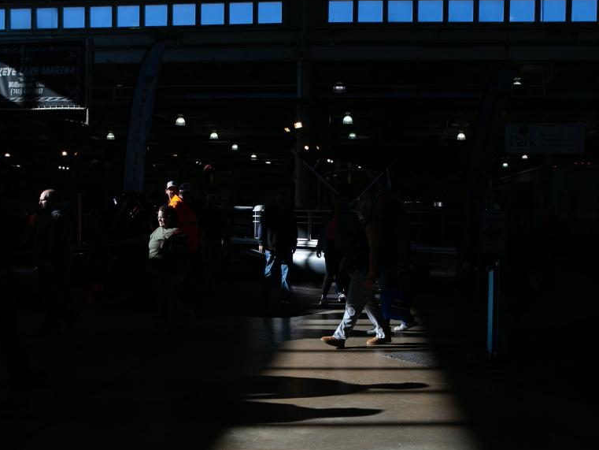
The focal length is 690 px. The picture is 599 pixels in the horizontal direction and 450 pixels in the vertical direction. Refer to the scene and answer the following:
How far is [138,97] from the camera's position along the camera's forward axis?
15.0 meters

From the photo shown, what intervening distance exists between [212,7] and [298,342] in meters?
20.0

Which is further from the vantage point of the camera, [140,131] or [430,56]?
[430,56]

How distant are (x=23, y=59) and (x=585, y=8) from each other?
18.7 m

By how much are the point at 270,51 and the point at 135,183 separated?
12.3 metres

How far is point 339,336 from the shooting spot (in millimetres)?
7903

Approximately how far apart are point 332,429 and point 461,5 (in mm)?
22525

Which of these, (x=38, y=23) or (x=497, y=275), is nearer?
(x=497, y=275)

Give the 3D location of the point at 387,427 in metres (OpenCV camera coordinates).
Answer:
(0.64, 1.46, 5.02)

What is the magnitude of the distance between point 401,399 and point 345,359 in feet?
5.24

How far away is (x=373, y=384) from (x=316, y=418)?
4.05ft

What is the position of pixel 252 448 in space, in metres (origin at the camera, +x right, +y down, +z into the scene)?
(-0.31, 1.45, 4.49)

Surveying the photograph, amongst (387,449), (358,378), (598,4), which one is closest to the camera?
(387,449)

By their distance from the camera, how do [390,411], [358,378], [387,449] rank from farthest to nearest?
[358,378] > [390,411] > [387,449]

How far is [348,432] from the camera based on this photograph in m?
4.88

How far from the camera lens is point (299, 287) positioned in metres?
14.5

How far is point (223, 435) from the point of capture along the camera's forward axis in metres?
4.73

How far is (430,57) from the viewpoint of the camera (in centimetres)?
2464

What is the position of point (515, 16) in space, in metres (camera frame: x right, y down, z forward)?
(7.63, -7.32, 24.54)

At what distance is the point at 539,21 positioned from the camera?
24281 millimetres

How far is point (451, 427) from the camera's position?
5.01 meters

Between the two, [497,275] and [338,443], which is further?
[497,275]

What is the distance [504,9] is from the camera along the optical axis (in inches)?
964
